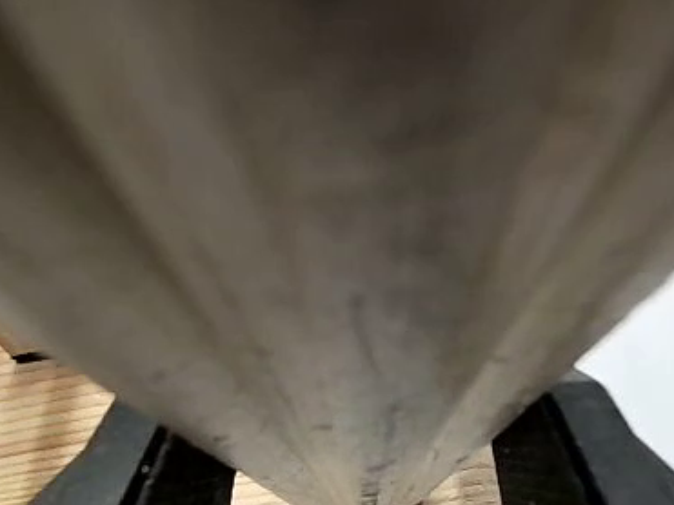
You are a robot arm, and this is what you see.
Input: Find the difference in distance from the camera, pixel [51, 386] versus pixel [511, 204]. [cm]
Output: It's 16.6 cm deeper.
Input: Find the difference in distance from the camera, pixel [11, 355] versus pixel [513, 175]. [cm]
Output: It's 18.7 cm deeper.
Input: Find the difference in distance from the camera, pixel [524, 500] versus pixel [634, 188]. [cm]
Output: It's 3.1 cm deeper.
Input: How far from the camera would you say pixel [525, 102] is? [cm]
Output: Pixel [525, 102] sits about 3.7 cm away.
